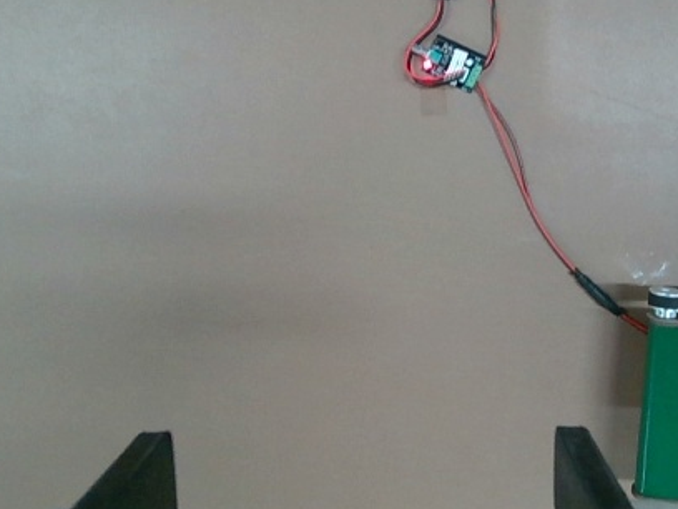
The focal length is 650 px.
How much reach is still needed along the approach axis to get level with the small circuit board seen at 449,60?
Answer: 416 mm
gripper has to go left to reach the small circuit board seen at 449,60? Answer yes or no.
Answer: no
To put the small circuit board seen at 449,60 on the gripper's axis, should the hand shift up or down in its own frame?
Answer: up
